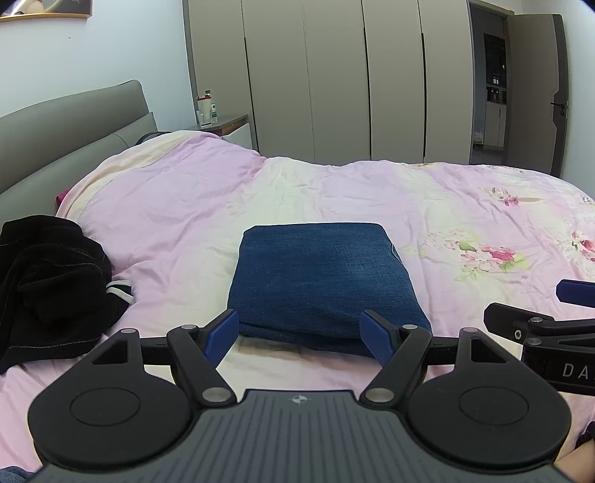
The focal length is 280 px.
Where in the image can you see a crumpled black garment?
[48,282]

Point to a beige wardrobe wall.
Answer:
(334, 81)

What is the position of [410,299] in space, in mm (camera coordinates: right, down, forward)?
(156, 72, 360)

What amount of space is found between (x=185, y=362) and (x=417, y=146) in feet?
7.204

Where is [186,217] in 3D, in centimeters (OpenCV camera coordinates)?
(-26.9, -7.3, 62.8)

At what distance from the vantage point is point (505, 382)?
52 millimetres

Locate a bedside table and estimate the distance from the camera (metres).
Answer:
(227,124), 1.477 metres

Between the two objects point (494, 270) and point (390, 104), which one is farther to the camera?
point (390, 104)

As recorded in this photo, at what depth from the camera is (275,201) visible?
73.3 cm

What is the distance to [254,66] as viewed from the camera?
66.48 inches

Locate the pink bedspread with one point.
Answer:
(178, 207)

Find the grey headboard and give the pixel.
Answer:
(70, 134)

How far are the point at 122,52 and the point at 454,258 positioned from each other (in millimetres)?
1698

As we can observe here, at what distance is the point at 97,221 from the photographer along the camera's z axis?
0.530 metres

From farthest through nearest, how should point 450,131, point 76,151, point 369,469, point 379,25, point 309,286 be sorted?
point 450,131, point 379,25, point 76,151, point 309,286, point 369,469

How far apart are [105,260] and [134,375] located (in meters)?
0.529

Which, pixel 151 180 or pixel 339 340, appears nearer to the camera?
pixel 339 340

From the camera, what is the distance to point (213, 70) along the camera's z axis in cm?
171.7

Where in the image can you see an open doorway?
[494,81]

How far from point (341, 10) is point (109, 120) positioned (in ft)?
5.411

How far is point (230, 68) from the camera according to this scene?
170.3 cm

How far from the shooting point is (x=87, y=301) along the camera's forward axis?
34.5 centimetres

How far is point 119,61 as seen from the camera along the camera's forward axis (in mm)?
968
